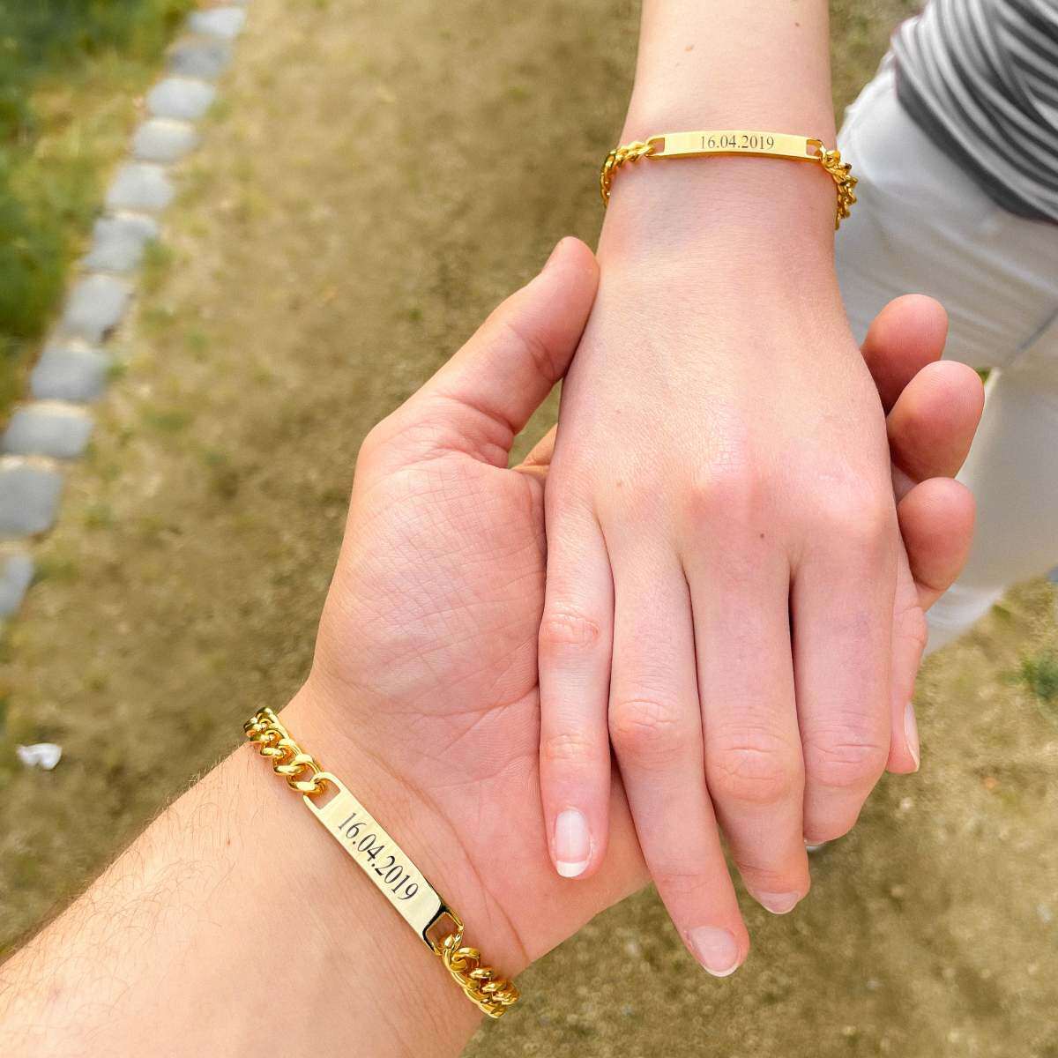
Query: Could you work out the distance between the gold bracelet seen at (382, 863) and the second gold bracelet seen at (736, 146)?
Result: 0.168 m
Query: Give me the range from the camera to the second gold bracelet seen at (736, 146).
Result: 0.302 m
Query: Relative to the engraved bracelet plate seen at (382, 859), how far back does the point at (1021, 344) sit?
Result: 0.047 m
